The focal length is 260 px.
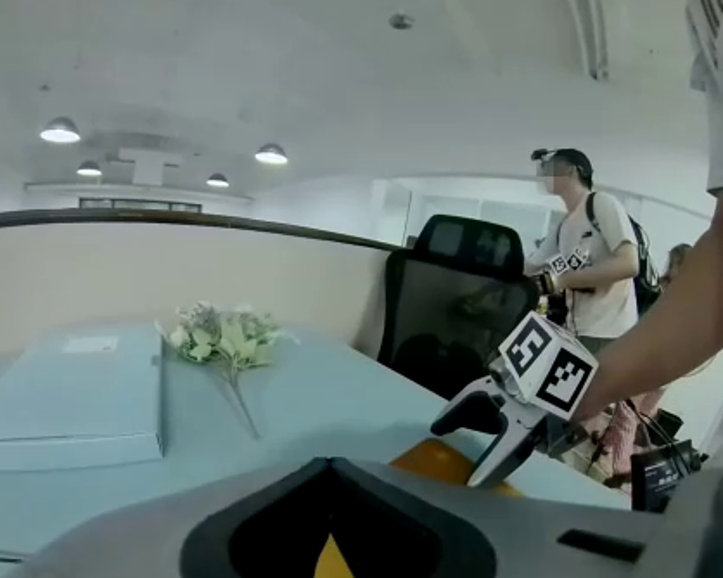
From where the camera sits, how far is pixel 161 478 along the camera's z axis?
16.1 cm

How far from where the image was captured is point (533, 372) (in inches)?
8.51

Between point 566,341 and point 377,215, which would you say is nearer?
point 566,341

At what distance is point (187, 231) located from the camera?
47.1 cm

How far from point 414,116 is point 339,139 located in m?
1.355

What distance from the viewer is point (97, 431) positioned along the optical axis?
0.478 feet

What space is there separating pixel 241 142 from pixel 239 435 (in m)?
6.160

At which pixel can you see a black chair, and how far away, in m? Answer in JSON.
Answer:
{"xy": [464, 296], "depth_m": 0.886}

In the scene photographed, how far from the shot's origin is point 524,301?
82.5cm

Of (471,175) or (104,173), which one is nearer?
(471,175)

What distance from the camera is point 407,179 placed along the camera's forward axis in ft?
12.654

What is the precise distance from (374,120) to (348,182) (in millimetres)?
1160

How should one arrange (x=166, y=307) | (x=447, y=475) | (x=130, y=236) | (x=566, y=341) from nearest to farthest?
(x=566, y=341) → (x=447, y=475) → (x=130, y=236) → (x=166, y=307)

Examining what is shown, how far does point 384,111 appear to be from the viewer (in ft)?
12.001

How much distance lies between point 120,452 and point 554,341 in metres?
0.419

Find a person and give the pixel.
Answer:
[594, 262]

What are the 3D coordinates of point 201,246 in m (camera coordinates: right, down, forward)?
(-0.338, -0.101, 0.499)

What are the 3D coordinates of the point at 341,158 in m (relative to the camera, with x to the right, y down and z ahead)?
(-0.294, -2.243, 4.325)

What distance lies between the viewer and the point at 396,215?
4.919 m
